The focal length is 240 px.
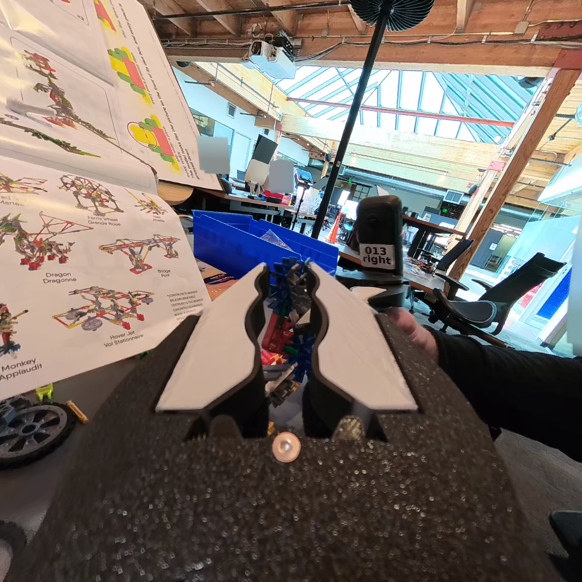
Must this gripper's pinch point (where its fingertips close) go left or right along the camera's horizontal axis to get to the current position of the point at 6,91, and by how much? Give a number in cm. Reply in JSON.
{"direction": "left", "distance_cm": 20.9}

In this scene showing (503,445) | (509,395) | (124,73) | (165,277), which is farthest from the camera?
(503,445)

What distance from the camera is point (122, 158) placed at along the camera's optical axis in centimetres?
21.3

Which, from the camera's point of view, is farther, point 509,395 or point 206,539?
point 509,395

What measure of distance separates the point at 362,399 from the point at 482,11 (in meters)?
4.688

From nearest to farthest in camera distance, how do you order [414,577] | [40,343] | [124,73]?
[414,577]
[40,343]
[124,73]

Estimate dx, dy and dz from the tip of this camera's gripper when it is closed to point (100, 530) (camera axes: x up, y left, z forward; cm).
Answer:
(-5.5, 3.2, -11.1)

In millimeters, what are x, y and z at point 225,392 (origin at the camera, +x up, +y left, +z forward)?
(-27, 18, 66)

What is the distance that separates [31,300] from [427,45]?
4.666 m

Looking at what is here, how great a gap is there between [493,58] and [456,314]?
13.632 feet

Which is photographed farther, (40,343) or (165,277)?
(165,277)

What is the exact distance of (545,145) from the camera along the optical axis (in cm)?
444.7

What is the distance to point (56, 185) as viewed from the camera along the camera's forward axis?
0.518ft

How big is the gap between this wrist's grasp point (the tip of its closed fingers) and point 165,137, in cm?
26.3

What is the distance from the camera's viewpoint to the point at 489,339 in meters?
0.440

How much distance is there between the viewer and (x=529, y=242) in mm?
4630

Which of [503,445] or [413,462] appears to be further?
[503,445]

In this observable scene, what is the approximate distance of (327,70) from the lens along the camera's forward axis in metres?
4.943

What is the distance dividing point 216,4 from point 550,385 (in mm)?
5776

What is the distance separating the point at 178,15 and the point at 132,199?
19.951 ft

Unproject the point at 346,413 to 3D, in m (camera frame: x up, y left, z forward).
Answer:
(-0.033, -0.015, 0.067)

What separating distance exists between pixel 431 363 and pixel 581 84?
5.120m

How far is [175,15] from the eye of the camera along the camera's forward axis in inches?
158.63

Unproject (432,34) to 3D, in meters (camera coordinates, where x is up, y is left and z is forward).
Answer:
(3.072, -1.697, 2.923)

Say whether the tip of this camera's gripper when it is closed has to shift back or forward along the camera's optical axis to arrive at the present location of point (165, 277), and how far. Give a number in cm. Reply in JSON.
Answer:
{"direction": "forward", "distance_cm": 3.3}

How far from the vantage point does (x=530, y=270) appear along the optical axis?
1488mm

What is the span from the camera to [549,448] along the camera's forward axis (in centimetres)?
149.7
